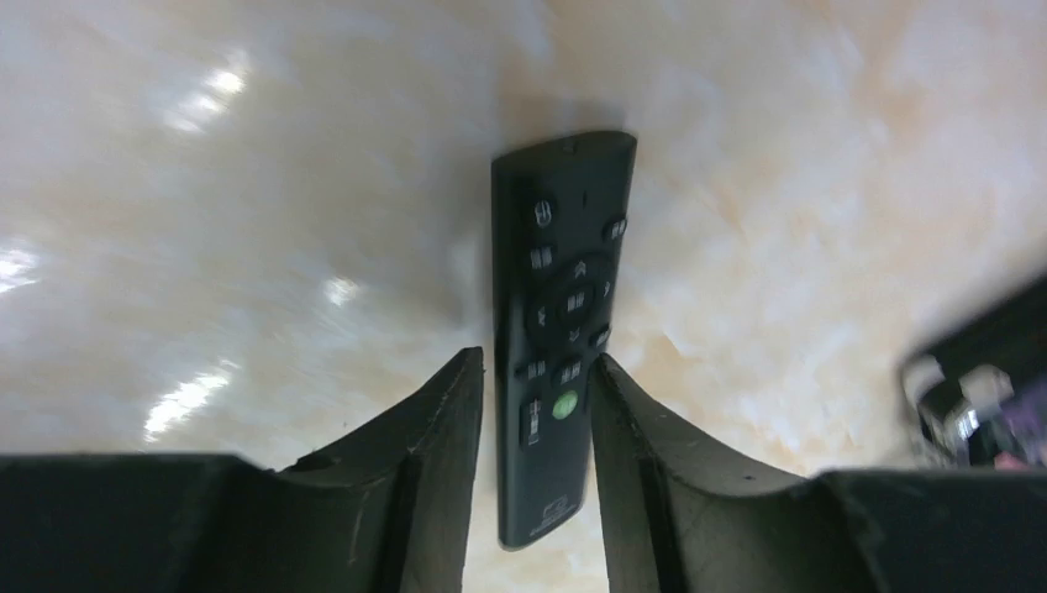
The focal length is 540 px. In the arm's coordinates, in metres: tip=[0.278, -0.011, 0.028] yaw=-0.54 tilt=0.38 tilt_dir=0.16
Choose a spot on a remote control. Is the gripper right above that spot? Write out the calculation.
Remote control: at (561, 179)
Going straight down, the gripper lands at: (529, 360)
Offset right in the picture ~ 0.008 m
Offset up in the picture ~ 0.053 m
Picture right, in the arm's axes = (cos(yaw), sin(yaw)) = (cos(-0.54), sin(-0.54)) = (0.858, -0.514)
Picture up, in the arm's axes = (-sin(yaw), cos(yaw)) = (0.514, 0.858)
Move = offset right * picture right + offset up * picture up = 0.008 * (0.858, -0.514) + 0.053 * (0.514, 0.858) = (0.034, 0.041) m
Target = tip + move = (0.278, -0.011) + (0.034, 0.041) = (0.312, 0.030) m
Distance to move = sqrt(0.034**2 + 0.041**2) = 0.053 m
Lined up (within 0.02 m)? 0.053 >= 0.02, so no
